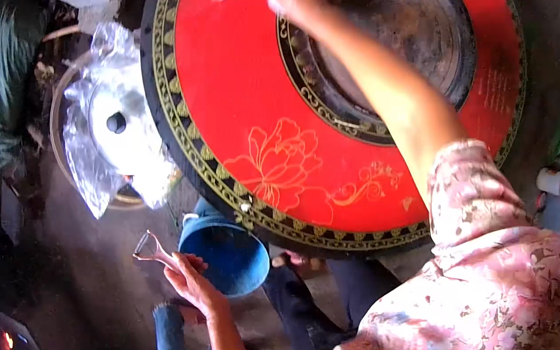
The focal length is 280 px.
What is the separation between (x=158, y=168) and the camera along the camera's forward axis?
63.5 centimetres

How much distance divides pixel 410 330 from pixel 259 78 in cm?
43.1

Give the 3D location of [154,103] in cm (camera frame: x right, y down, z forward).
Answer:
(-23.0, -12.4, 44.7)

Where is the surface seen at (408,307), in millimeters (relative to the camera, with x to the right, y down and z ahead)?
(123, 137, 230)

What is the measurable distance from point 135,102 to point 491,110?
88.2 centimetres

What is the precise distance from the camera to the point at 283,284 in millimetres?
1254

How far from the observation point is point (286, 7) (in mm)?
379

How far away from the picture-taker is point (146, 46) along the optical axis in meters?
0.418

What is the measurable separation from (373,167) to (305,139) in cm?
14.7

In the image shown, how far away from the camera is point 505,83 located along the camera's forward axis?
504 millimetres

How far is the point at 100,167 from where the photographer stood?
63.3 centimetres

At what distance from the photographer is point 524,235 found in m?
0.123

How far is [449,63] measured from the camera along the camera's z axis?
47.6 centimetres

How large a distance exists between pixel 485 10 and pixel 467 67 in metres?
0.189

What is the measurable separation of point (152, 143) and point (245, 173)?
284 millimetres

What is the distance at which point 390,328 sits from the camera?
23.9 cm

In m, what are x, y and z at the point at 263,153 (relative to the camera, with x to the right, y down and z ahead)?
(-0.029, -0.039, 0.492)
